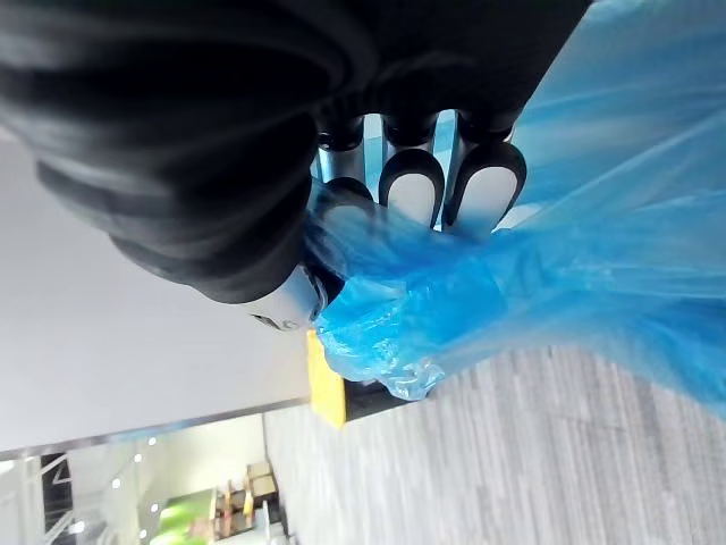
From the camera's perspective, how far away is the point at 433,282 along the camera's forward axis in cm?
11.0

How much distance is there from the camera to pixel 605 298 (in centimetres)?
12.1

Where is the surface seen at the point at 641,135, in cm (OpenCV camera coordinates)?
(13.4, -6.9, 16.0)

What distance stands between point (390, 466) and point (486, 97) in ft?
5.657

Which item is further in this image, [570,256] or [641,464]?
[641,464]

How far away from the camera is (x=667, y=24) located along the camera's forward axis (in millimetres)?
153

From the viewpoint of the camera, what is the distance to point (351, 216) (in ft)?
0.323

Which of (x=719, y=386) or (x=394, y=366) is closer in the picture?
(x=394, y=366)

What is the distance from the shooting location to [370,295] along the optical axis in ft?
0.367

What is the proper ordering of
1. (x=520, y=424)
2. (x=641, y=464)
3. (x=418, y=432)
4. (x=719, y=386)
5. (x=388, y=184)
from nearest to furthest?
(x=388, y=184)
(x=719, y=386)
(x=641, y=464)
(x=520, y=424)
(x=418, y=432)

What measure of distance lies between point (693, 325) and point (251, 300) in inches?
6.86

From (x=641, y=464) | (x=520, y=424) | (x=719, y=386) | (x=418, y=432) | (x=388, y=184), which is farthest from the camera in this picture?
(x=418, y=432)

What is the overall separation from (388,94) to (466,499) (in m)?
1.299

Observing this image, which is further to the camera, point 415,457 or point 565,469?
point 415,457

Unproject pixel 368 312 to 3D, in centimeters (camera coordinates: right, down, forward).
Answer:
(0.4, 0.9, 11.3)

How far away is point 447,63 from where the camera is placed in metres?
0.063

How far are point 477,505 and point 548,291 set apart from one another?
3.911 feet

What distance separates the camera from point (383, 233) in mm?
102

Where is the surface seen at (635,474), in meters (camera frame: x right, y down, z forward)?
(0.525, 0.356, 0.631)

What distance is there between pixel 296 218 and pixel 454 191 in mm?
48

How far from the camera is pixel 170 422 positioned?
130.0 cm

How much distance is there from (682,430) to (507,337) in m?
0.701

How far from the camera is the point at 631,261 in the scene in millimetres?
121
